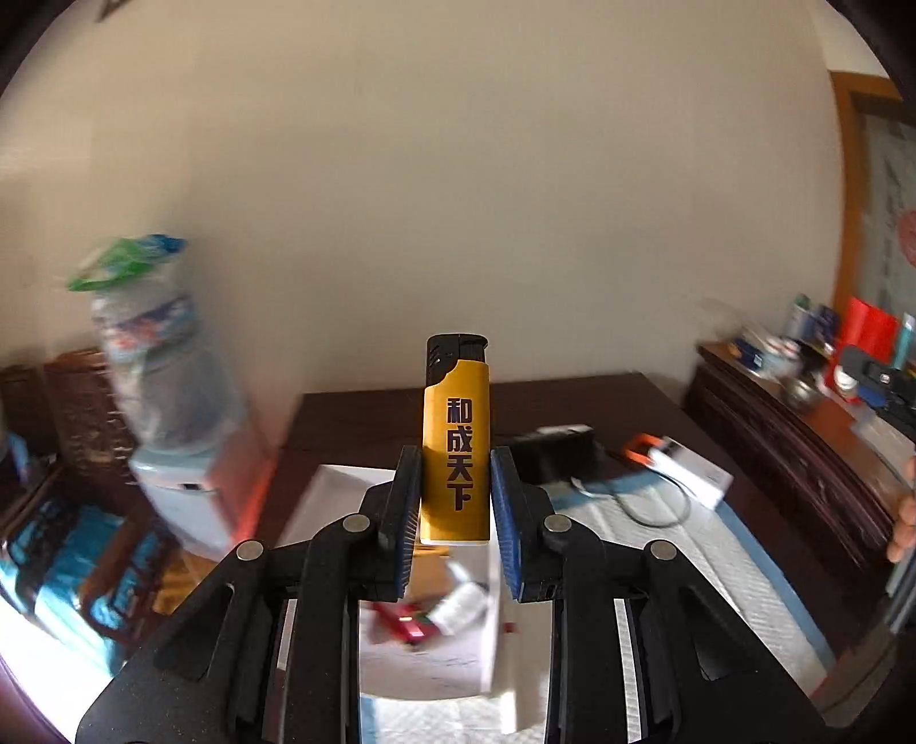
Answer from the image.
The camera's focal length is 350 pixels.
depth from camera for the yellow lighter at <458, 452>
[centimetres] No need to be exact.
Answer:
12 centimetres
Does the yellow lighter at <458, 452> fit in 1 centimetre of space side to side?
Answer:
Nope
